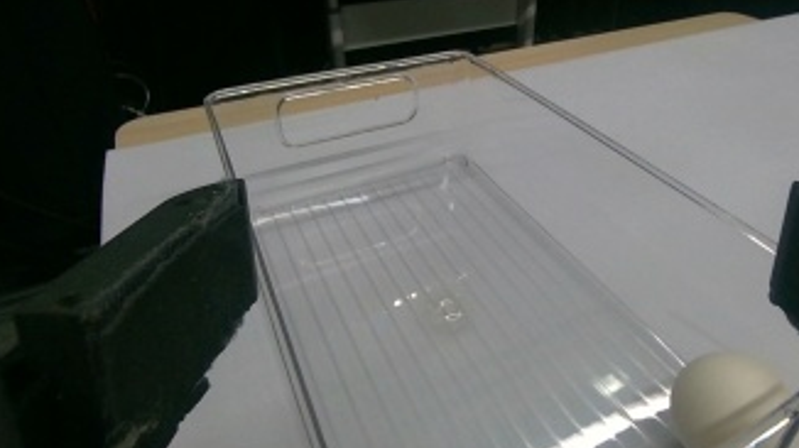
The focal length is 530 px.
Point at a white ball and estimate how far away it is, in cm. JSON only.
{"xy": [726, 390], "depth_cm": 17.3}
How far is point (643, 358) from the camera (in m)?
0.234
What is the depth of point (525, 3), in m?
2.057
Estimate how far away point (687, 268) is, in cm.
28.5
